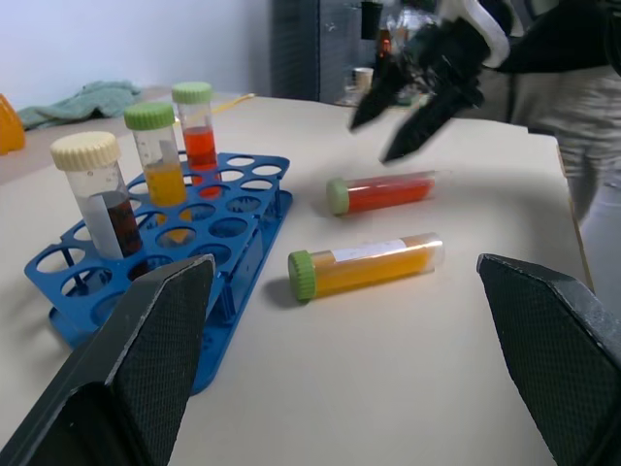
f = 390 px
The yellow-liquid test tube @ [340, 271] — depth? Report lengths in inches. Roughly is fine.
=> Close to 10in.
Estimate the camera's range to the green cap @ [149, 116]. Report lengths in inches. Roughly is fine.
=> About 10in from the camera.
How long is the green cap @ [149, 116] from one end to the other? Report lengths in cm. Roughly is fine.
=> Approximately 3cm.
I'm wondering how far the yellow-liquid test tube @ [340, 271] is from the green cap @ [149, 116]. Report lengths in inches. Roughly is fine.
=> About 7in apart.
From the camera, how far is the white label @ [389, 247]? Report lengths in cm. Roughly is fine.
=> Its depth is about 28cm.
